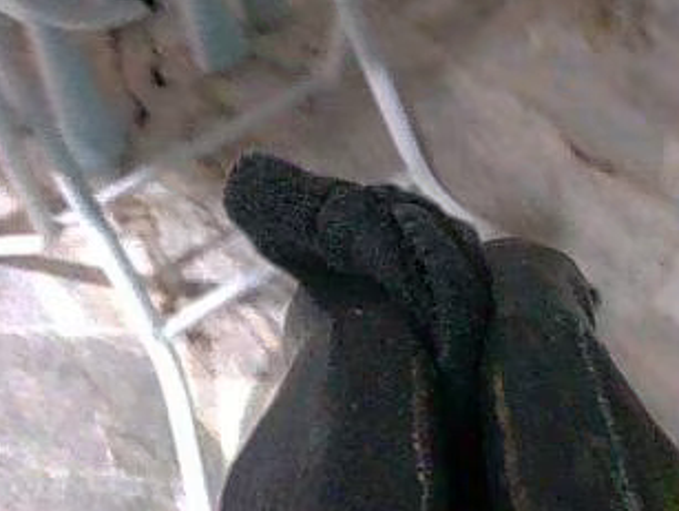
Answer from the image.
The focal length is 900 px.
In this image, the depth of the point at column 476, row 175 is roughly 110 cm.
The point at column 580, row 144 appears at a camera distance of 111 cm.
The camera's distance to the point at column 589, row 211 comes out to 104 cm.
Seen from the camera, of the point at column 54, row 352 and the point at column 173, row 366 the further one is the point at column 54, row 352.
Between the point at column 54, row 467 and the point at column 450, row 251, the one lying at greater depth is the point at column 54, row 467.
